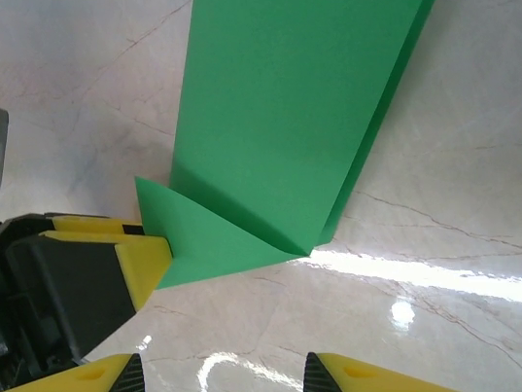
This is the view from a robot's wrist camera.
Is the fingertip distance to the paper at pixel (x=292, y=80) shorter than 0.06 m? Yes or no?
No.
